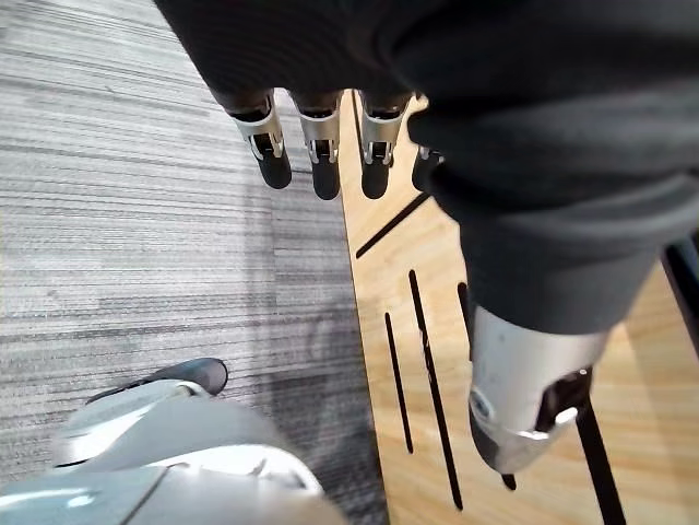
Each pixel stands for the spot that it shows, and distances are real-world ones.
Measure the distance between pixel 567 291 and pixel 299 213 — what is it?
2.237 ft

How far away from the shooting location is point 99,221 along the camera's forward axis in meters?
0.57

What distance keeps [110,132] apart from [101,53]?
211 millimetres

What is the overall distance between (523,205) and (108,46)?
98.4 cm

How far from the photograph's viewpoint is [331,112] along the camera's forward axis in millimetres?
145

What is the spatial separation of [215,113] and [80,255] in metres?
0.40

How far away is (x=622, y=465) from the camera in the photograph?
0.706 ft

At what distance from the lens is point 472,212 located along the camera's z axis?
2.46 inches

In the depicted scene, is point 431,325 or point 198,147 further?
point 198,147

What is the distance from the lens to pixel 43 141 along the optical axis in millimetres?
590

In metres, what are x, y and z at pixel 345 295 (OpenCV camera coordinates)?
(-0.028, 0.049, 0.675)

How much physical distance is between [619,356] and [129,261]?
669mm

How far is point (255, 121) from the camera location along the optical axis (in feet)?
0.43

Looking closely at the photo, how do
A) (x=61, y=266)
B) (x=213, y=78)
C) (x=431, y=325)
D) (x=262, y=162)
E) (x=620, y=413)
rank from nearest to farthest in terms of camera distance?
(x=213, y=78) < (x=262, y=162) < (x=620, y=413) < (x=431, y=325) < (x=61, y=266)

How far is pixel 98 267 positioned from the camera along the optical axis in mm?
549

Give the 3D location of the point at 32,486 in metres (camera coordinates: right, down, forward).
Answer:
(-0.125, 0.082, 0.122)

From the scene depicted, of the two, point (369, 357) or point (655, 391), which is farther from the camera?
point (369, 357)

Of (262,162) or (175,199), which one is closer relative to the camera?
(262,162)

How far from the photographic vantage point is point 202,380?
1.763 ft

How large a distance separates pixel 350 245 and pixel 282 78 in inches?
24.22

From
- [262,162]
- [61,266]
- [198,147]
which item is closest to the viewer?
[262,162]

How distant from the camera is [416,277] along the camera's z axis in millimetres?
438

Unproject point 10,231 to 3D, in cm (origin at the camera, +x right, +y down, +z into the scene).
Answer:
(-56.2, -6.5, 52.4)
